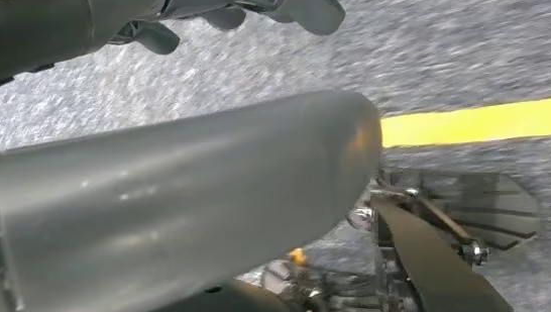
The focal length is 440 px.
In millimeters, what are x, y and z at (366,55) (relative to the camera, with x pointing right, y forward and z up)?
(89, 436, 100)

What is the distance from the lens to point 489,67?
404 millimetres

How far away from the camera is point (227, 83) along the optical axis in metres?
0.49

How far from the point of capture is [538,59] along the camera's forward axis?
1.287ft

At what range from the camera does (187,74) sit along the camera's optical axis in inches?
19.80

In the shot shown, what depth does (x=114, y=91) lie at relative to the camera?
542 millimetres

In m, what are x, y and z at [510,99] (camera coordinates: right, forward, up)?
(0.206, 0.403, 0.050)

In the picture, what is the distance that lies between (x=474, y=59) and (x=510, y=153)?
0.295ft

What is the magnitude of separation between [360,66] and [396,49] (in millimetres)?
36

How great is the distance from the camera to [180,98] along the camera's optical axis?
0.51m

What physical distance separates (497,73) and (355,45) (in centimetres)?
12.7

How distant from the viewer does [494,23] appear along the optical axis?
398 millimetres

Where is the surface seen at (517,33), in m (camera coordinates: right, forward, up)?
(0.209, 0.394, 0.107)

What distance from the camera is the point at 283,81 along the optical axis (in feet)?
1.53

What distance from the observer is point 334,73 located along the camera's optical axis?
1.472 feet
